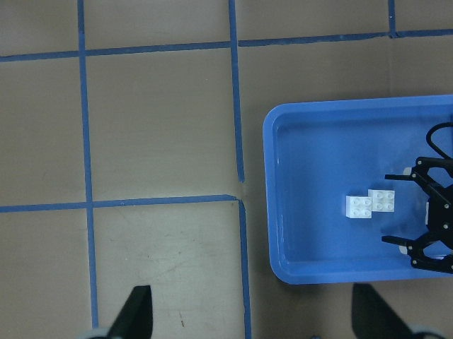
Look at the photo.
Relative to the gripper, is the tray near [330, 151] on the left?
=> No
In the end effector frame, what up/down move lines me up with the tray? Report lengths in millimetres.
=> You need 50 mm up.
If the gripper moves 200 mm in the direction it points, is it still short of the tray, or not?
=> Yes
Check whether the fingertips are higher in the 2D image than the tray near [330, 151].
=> No.
